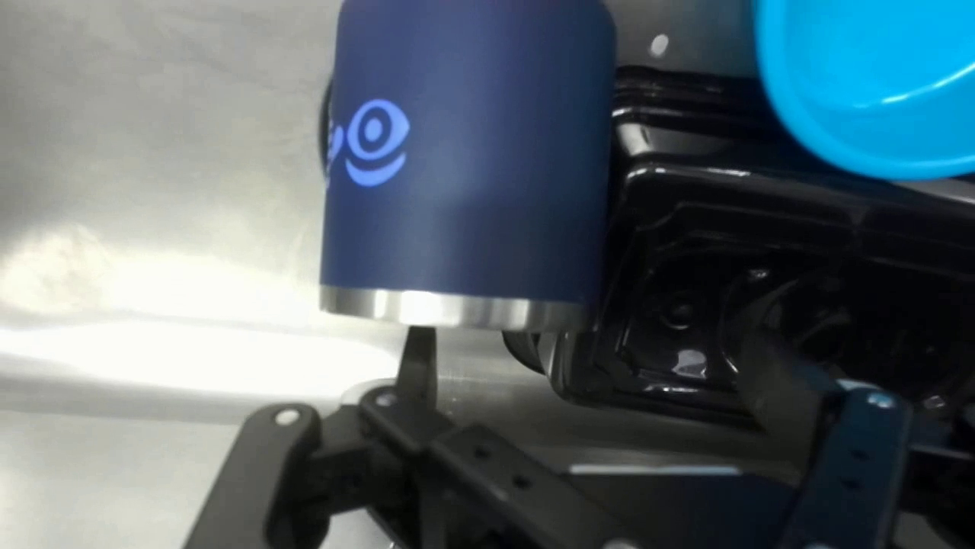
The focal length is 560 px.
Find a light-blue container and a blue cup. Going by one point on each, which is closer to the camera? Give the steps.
Light-blue container: at (877, 76), depth: about 20.8 cm
Blue cup: at (471, 175), depth: about 13.9 cm
Comparison: 13.9 < 20.8
Closer to the camera: blue cup
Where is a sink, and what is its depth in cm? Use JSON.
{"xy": [183, 207], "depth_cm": 23.7}
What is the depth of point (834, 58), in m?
0.205
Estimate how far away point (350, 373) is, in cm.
27.5
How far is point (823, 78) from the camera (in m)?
0.209
